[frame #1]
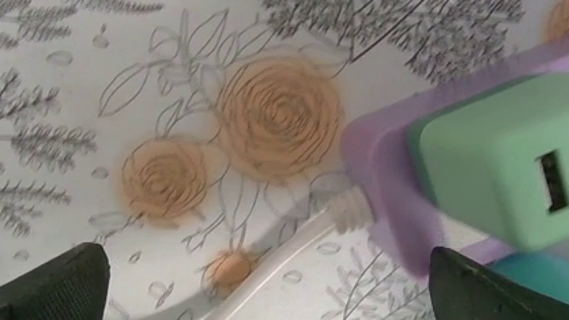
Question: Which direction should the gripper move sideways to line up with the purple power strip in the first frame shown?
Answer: Right.

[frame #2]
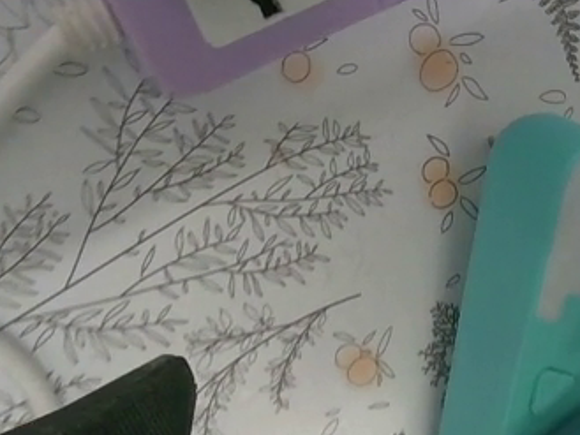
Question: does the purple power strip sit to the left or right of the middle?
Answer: Left.

